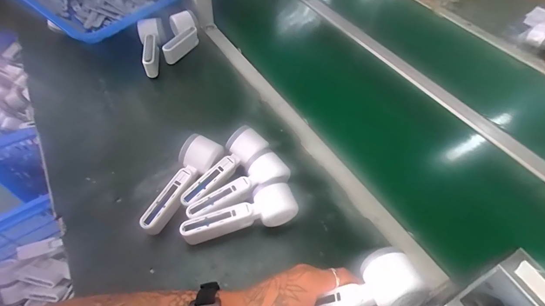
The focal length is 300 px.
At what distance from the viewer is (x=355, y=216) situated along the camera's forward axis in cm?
46.3

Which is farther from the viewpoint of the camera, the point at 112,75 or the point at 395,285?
the point at 112,75

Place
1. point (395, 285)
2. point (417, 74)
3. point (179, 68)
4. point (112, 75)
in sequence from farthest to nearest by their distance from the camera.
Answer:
1. point (417, 74)
2. point (179, 68)
3. point (112, 75)
4. point (395, 285)

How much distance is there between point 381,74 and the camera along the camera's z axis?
892mm

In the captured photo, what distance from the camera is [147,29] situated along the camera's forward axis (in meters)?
0.622

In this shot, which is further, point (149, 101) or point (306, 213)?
point (149, 101)

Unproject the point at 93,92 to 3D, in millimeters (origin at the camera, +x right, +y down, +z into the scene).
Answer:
(-337, -114, 559)

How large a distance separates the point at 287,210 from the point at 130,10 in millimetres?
547

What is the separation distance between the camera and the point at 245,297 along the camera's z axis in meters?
0.337

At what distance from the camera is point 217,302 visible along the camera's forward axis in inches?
12.95

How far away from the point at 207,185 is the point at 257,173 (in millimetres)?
77

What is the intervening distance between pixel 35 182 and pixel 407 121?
123.1 centimetres

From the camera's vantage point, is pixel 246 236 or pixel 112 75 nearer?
pixel 246 236

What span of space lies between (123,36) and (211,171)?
0.364 m

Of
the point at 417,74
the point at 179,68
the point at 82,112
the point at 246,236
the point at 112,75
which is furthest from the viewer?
the point at 417,74

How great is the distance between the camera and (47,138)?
0.496 metres

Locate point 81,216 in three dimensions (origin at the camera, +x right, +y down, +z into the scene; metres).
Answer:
(-0.291, 0.097, 0.453)

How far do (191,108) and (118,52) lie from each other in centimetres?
20.3

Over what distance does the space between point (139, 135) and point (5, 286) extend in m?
0.563

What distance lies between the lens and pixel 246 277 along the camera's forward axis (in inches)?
16.07

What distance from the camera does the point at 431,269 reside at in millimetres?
420

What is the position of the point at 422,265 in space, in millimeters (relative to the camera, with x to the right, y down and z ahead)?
(213, 160, 423)

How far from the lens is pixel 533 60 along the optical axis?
0.769 meters
